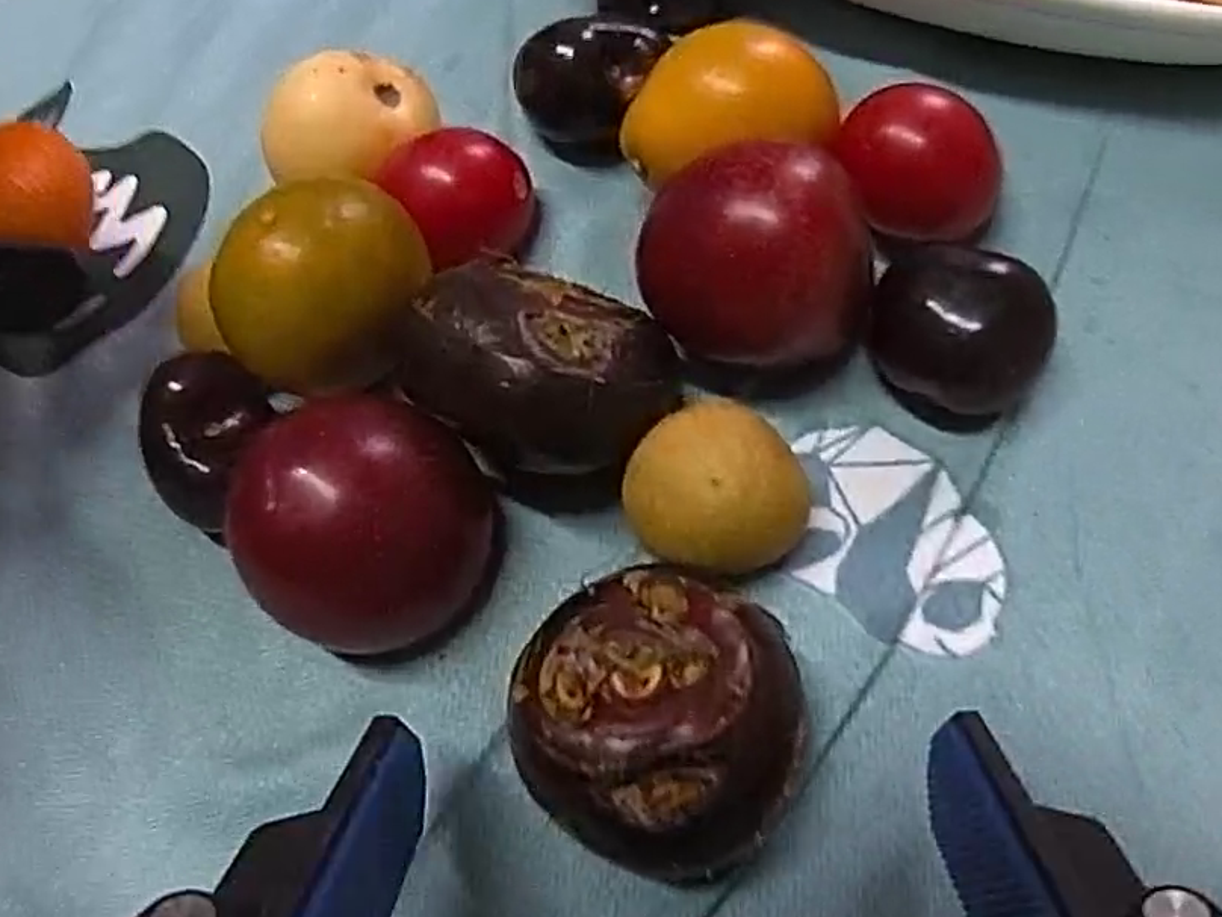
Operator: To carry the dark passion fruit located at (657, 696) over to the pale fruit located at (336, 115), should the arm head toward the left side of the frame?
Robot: yes
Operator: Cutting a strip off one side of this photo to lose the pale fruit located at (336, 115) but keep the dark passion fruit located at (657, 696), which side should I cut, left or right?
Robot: left
